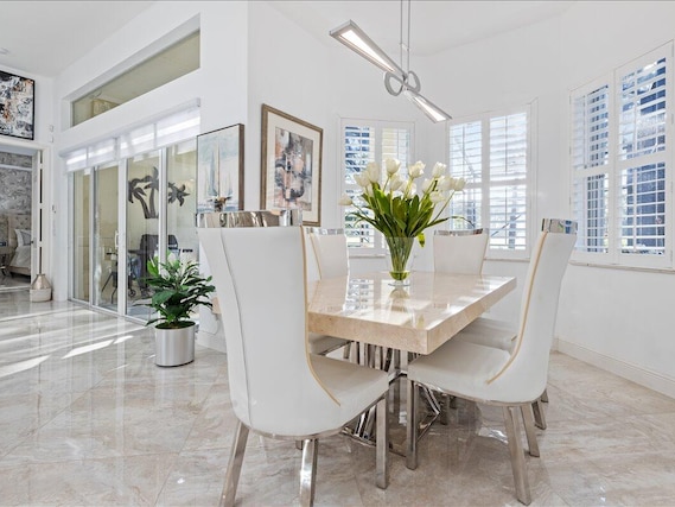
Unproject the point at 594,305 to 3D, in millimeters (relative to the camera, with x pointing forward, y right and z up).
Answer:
(2926, 2112, -429)

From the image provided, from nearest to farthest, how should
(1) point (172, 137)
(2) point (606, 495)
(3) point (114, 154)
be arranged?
1. (2) point (606, 495)
2. (1) point (172, 137)
3. (3) point (114, 154)

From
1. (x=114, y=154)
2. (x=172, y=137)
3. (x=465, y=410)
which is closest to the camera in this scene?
(x=465, y=410)

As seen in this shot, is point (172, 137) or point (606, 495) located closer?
point (606, 495)

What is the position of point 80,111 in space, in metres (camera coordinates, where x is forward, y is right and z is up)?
(5.27, -3.76, 2.08)

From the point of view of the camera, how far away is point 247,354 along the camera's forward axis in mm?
1066

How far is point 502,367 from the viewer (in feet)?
4.25

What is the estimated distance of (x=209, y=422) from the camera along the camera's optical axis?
1.94 metres

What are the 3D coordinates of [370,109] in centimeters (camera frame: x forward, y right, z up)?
(419, 39, 168)

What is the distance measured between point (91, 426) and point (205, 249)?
1.50m

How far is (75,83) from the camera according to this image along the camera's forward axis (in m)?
5.06

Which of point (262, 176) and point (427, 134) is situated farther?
point (427, 134)

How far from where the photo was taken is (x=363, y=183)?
1757 mm

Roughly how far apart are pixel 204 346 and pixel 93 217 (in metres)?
3.01

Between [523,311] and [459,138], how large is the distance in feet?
10.5

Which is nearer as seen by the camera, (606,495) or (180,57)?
(606,495)

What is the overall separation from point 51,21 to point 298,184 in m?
3.50

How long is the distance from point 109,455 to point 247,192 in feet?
6.80

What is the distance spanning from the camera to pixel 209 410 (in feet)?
6.82

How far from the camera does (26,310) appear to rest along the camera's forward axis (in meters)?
4.89

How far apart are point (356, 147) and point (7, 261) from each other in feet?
23.3

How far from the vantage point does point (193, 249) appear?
3594mm

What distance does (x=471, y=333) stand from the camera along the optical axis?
2.06 m
